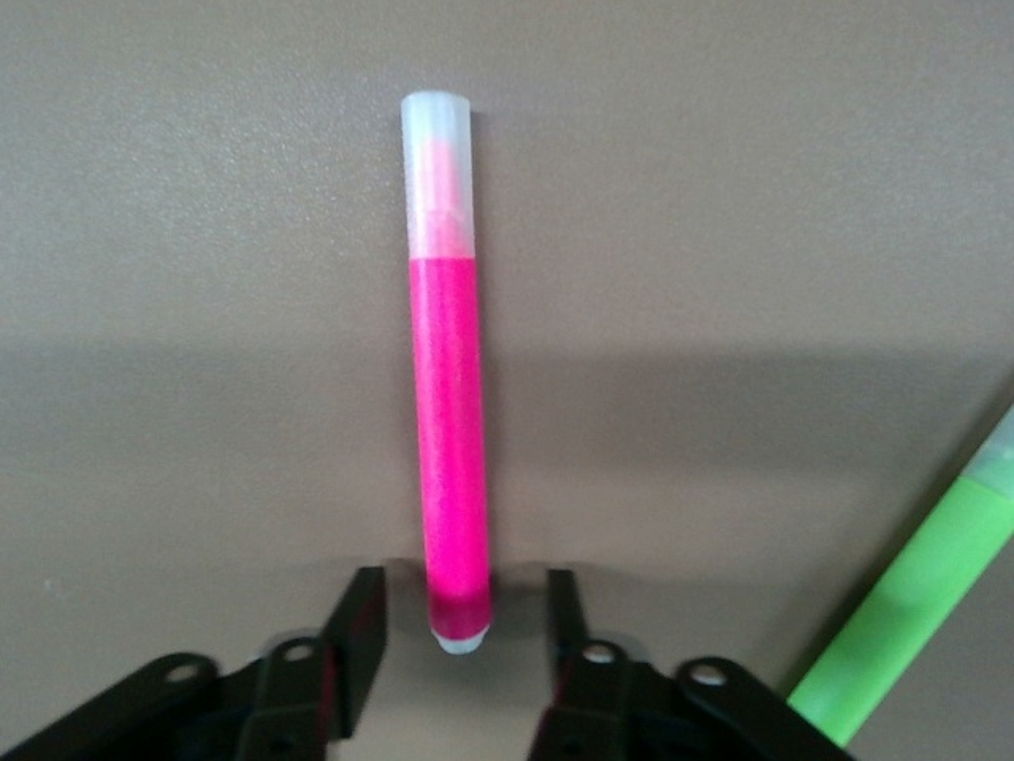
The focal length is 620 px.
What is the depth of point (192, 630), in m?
0.17
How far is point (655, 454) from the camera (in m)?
0.15
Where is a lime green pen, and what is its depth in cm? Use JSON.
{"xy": [911, 609], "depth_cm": 14.8}
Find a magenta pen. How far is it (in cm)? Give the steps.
Pixel: (446, 413)
Edges: (434, 92), (460, 654)
Apparent span = sqrt((460 - 434)^2 + (654 - 92)^2) = 563 px
Physical span: about 13.4 cm
Depth = focal length * physical span / apparent span = 620 * 13.4 / 563 = 14.8 cm
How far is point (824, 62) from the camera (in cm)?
13.6
